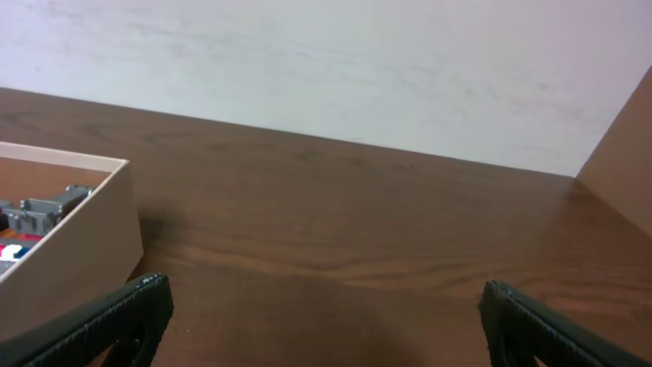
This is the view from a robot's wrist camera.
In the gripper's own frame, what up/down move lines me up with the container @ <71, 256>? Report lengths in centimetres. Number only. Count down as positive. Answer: 5.7
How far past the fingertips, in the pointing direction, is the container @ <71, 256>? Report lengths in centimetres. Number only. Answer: 9.5
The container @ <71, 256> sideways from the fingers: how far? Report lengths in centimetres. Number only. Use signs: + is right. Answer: -15.9
